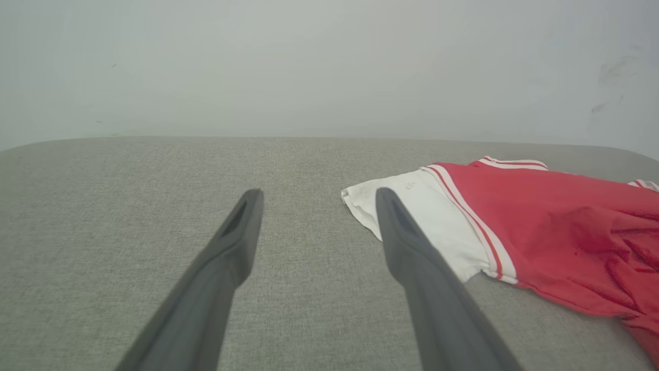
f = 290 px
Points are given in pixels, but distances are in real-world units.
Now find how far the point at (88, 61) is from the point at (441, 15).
636 mm
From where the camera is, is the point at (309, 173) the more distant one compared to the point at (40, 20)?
no
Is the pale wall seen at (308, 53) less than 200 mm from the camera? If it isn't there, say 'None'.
no
